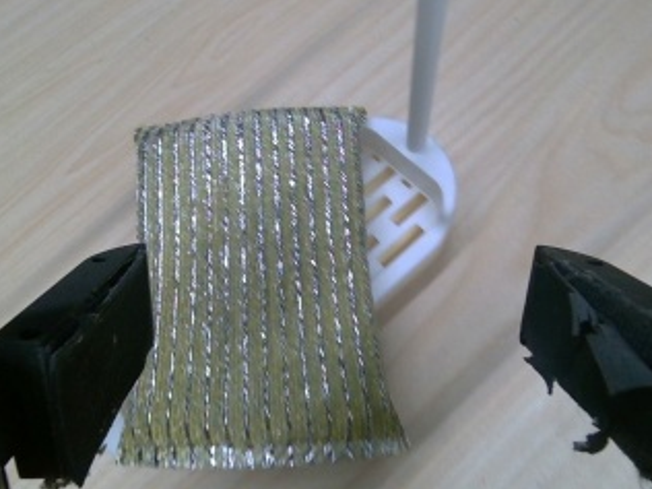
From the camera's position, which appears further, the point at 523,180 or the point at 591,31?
the point at 591,31

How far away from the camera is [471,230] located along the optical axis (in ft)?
0.631

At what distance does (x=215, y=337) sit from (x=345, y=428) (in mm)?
52

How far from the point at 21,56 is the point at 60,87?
43 millimetres

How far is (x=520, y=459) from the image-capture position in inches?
6.38

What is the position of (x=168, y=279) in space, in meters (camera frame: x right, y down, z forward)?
(-0.056, 0.013, 0.156)

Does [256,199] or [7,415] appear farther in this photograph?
[256,199]

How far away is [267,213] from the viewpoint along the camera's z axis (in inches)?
6.47

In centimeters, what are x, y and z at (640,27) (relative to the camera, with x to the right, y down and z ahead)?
(14.8, -10.2, 22.0)

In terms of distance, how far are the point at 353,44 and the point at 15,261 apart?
0.669 feet

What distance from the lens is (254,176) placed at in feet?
0.548

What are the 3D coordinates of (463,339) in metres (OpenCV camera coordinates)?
(0.053, 0.037, 0.178)

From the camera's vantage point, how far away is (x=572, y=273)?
8.3 cm

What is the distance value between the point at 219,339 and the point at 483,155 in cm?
13.9

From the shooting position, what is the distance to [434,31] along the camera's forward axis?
0.431ft

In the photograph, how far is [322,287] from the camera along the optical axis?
0.517 ft

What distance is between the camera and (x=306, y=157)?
0.558 feet

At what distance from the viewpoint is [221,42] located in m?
0.245

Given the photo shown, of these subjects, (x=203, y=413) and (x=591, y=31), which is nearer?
(x=203, y=413)

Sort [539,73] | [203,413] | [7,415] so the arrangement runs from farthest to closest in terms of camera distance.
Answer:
[539,73], [203,413], [7,415]

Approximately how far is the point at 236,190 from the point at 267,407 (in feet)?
0.253

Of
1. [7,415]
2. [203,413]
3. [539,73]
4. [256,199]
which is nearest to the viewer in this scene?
[7,415]

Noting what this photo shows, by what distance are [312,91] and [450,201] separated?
100 millimetres
